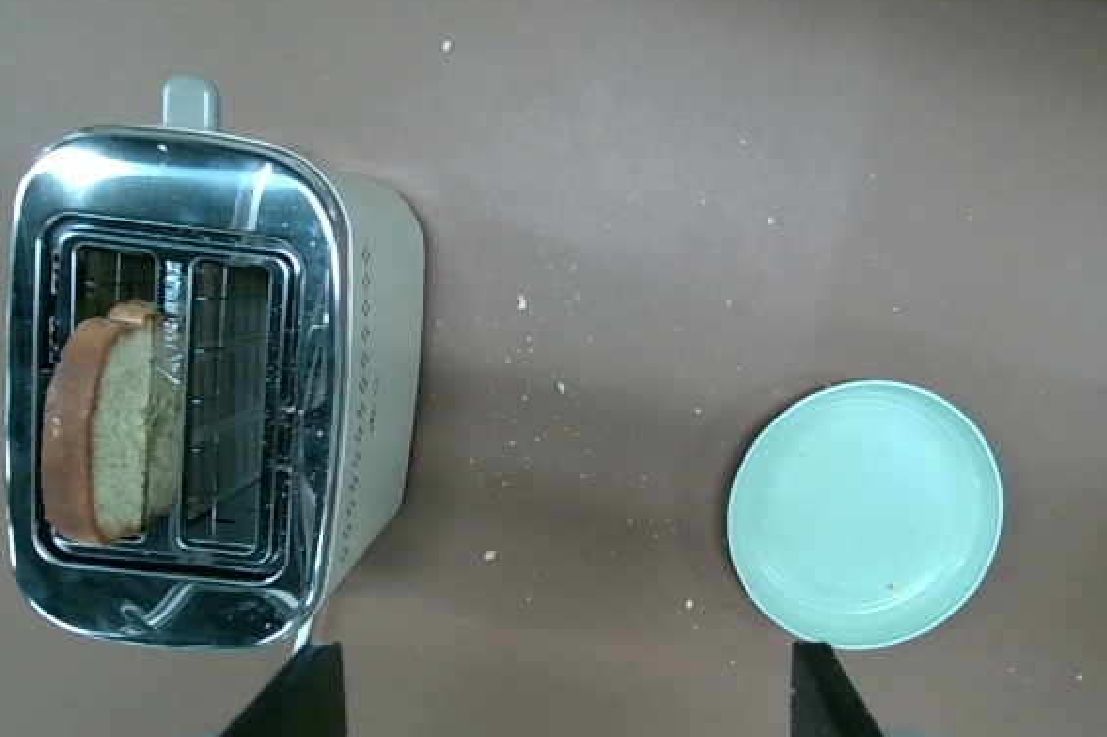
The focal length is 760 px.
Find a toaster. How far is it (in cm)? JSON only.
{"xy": [279, 263], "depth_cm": 34.3}
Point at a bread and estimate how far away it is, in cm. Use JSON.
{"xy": [112, 436], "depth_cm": 31.8}
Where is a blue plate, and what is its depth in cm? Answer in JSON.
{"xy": [866, 500], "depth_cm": 55.2}
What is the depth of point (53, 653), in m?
0.557
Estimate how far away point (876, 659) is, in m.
0.578
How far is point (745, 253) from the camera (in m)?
0.530
